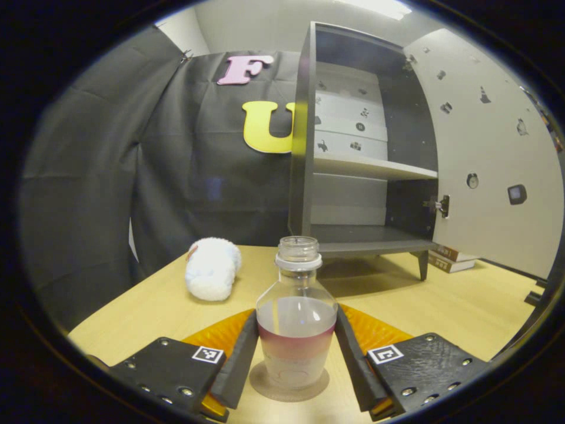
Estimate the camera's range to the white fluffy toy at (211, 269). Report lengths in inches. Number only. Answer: 13.2
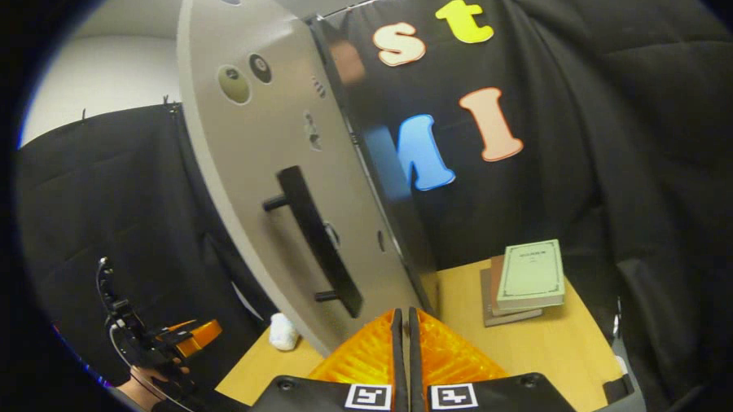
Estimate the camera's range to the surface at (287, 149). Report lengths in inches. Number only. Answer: 9.1
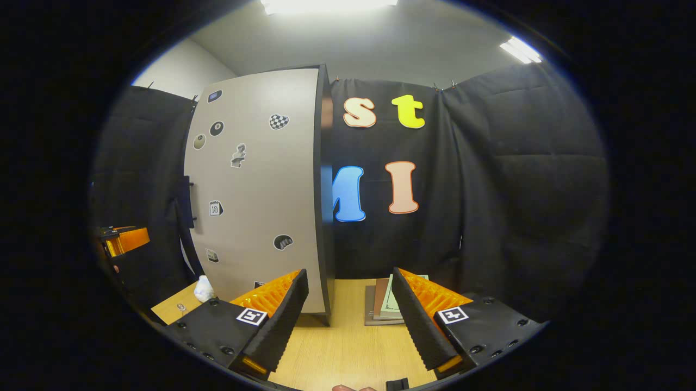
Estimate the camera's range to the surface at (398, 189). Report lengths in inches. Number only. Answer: 34.5
